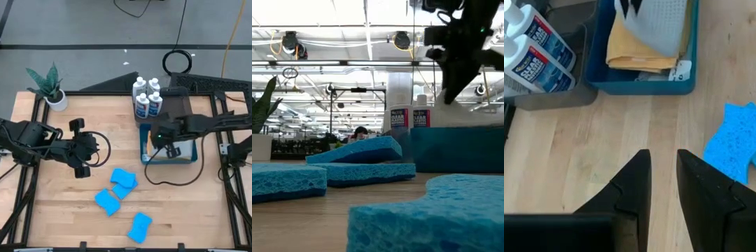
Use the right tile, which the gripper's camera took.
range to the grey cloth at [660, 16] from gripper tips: 31.3 cm.
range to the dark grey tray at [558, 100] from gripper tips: 38.8 cm.
